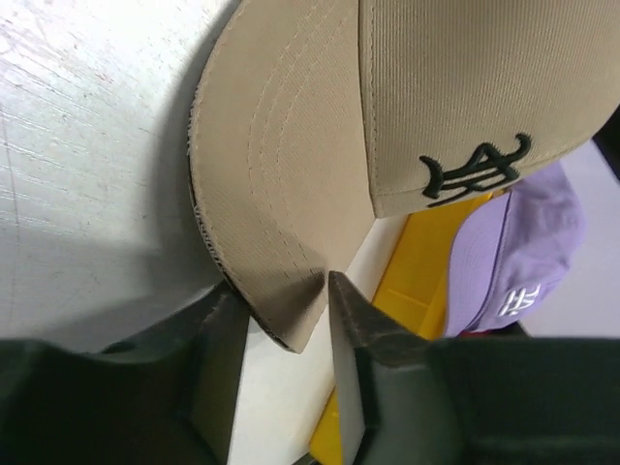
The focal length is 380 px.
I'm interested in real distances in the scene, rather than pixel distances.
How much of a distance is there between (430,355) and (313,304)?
12.2 centimetres

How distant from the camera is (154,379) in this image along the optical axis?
0.185 ft

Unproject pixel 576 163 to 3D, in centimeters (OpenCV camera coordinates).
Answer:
(46.1, -12.3, 63.2)

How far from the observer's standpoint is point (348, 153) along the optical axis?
0.492 feet

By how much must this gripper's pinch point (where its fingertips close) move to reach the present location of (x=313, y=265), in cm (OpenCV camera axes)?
(1.0, -0.5, 0.3)

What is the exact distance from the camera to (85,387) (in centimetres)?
4.5

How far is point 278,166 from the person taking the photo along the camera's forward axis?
0.415 feet

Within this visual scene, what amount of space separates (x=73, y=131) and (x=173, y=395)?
0.212 ft

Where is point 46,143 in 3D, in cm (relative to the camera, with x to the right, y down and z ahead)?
(-5.7, -2.1, 8.4)

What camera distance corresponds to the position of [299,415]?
30.5 cm

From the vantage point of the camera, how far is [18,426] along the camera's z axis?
3.5cm

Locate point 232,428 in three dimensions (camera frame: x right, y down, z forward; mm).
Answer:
(-21, 58, 114)

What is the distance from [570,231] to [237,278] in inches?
13.50

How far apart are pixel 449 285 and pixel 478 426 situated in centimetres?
28.0

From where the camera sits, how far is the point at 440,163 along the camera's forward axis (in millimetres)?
159

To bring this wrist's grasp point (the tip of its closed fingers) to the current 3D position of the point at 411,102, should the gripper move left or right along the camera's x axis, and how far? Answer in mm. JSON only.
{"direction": "right", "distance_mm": 47}

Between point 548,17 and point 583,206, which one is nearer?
point 548,17

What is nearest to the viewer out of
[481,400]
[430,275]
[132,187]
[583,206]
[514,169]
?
[481,400]

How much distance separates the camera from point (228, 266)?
0.395 feet

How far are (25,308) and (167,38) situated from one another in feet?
0.254

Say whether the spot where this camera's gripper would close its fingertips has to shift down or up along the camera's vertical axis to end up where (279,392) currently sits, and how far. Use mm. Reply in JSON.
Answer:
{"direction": "down", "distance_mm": 87}

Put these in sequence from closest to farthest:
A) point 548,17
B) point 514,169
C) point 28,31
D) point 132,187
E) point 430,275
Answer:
point 28,31, point 132,187, point 548,17, point 514,169, point 430,275

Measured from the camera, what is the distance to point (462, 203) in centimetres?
34.4

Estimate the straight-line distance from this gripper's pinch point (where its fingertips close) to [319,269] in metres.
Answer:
0.015

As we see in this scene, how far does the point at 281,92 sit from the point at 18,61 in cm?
6.8

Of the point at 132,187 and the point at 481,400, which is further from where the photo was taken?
the point at 132,187

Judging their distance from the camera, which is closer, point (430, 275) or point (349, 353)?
point (349, 353)
